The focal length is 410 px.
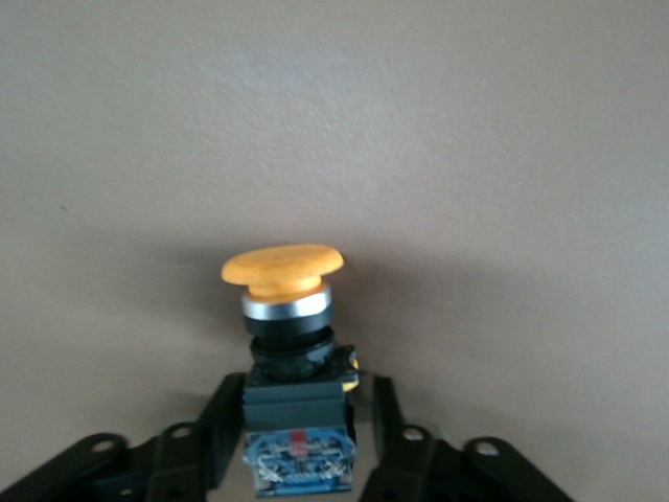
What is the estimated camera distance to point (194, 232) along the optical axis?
149 mm

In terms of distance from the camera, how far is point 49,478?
0.097m

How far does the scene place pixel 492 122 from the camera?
0.145 meters

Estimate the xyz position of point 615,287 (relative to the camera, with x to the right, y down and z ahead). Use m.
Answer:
(0.106, 0.013, 0.152)

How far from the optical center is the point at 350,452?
129 millimetres

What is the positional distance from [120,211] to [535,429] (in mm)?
180

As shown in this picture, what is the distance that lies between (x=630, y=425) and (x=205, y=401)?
0.168m

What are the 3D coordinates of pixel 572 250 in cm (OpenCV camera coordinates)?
(8.8, -0.1, 15.1)

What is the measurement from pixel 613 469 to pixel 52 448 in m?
0.224

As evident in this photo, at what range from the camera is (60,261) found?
0.493ft

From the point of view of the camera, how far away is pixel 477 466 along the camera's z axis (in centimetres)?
10.0

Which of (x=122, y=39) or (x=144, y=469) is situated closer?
(x=144, y=469)

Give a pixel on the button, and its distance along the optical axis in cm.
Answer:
[285,275], 12.0 cm

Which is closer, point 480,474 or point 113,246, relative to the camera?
point 480,474

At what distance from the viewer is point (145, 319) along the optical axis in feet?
0.502

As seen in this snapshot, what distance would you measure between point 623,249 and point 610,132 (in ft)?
0.143

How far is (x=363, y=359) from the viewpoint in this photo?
155mm

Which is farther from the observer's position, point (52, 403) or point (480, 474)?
point (52, 403)
